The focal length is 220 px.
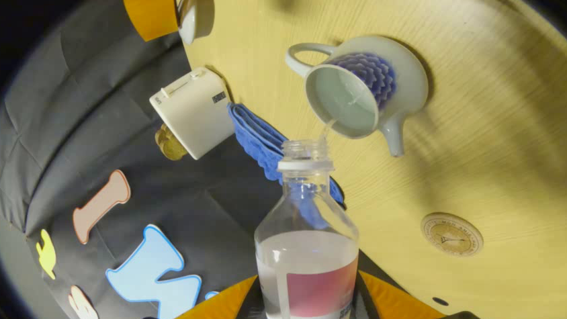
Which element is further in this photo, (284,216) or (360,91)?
(360,91)

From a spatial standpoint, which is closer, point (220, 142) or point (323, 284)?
point (323, 284)

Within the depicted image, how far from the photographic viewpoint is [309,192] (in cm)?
10.5

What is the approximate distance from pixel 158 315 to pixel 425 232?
0.71 m

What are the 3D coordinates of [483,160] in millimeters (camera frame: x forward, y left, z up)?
(122, -167, 7)

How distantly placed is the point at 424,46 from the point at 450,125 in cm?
7.7

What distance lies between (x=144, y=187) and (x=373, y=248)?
67.3 cm

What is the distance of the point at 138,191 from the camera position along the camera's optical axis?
0.54m

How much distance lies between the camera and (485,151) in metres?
0.12

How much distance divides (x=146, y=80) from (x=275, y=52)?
0.50m

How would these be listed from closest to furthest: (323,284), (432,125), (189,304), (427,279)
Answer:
1. (323,284)
2. (432,125)
3. (427,279)
4. (189,304)

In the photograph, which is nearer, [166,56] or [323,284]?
[323,284]

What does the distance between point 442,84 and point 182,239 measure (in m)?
0.62

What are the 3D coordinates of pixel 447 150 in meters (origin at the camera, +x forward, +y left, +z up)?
(0.153, -0.148, 0.015)

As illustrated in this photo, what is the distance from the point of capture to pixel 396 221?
0.981 feet

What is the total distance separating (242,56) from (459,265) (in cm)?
52.9

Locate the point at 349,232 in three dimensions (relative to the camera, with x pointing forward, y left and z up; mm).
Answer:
(101, -34, -42)

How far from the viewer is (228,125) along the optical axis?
573 millimetres

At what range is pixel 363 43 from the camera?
0.12 meters

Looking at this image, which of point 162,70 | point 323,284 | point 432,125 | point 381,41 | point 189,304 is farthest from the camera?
point 162,70

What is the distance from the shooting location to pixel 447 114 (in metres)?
0.13

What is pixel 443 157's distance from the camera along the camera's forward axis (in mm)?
161

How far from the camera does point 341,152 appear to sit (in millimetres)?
303
